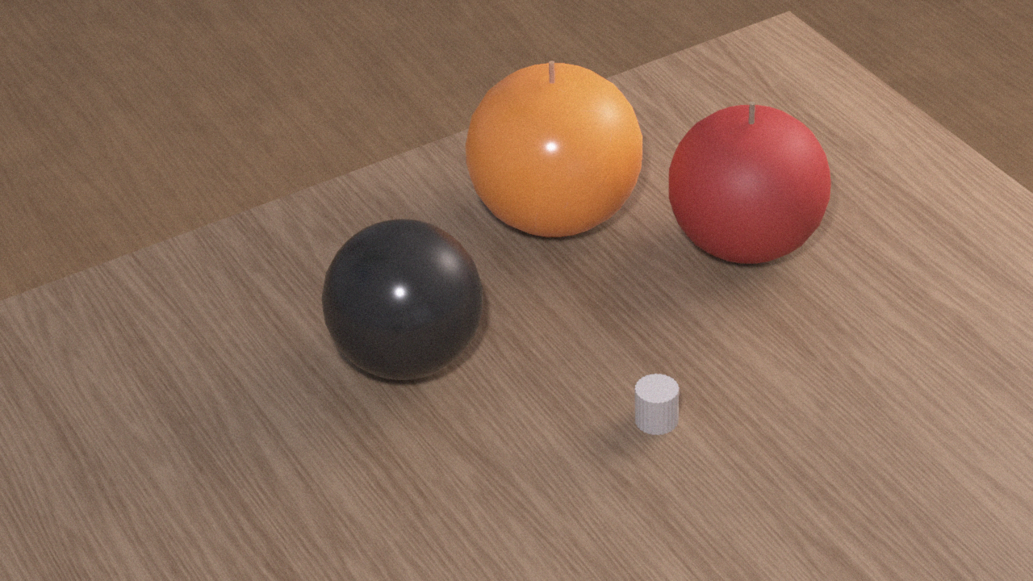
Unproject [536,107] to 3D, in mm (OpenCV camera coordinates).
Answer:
(9, -79, 972)

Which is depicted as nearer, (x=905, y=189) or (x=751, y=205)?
(x=751, y=205)

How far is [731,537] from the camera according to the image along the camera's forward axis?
866 millimetres

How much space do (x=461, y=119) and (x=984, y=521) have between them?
1.45m

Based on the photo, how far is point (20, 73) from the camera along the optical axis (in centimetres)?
236.8

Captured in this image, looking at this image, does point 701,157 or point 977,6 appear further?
point 977,6

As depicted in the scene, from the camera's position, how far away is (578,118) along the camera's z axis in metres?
0.97

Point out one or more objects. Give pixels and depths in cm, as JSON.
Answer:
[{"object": "cap", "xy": [656, 404], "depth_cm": 90.2}]

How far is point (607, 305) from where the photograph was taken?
3.205ft

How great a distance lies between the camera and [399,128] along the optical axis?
226.5 centimetres

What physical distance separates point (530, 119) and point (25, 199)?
131.6 centimetres

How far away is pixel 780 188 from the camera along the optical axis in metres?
0.95

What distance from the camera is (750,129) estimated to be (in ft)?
3.16

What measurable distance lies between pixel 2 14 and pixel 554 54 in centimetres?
61.3

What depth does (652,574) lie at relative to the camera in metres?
0.85

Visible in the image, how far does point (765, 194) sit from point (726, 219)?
0.77 inches

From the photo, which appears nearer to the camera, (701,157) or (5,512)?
(5,512)

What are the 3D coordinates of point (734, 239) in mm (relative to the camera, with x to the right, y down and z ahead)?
(93, -22, 963)
